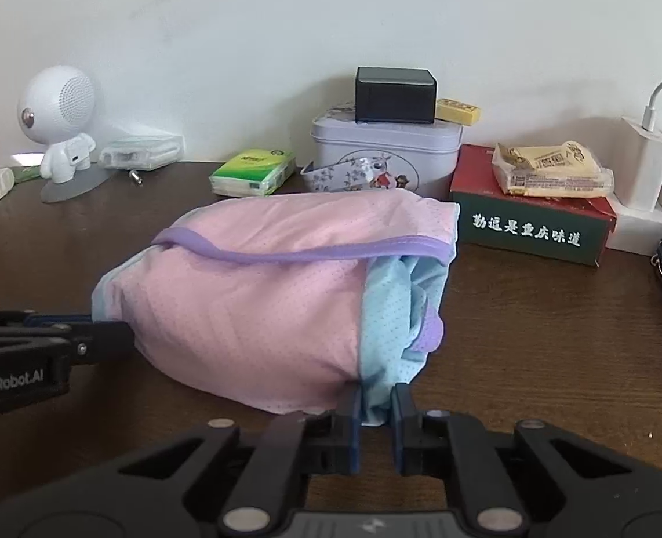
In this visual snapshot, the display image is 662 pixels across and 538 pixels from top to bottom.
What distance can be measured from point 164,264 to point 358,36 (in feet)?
0.798

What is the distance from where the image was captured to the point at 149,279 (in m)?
0.182

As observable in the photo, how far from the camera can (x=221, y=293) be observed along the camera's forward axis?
17.6 cm

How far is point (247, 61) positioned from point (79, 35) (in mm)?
234

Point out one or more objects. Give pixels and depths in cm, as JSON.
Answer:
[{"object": "red-and-green box", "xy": [533, 226], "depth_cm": 24.4}]

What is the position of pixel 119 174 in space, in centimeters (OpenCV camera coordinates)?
(-22.4, -10.1, 40.8)

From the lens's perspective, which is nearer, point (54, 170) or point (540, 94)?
point (540, 94)

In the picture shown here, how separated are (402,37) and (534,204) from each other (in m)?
0.171

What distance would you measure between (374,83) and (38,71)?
0.464m

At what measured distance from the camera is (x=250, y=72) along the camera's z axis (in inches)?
14.09

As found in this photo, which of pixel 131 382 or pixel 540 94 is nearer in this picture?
pixel 131 382

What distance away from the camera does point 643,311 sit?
0.671ft

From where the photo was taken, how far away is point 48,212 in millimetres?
352

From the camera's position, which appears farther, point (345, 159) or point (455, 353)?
point (345, 159)

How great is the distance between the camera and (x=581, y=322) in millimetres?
202

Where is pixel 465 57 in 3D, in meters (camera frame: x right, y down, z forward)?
(0.100, -0.166, 0.294)

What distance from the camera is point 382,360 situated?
0.133 m

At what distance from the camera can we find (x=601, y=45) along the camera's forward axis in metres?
0.247
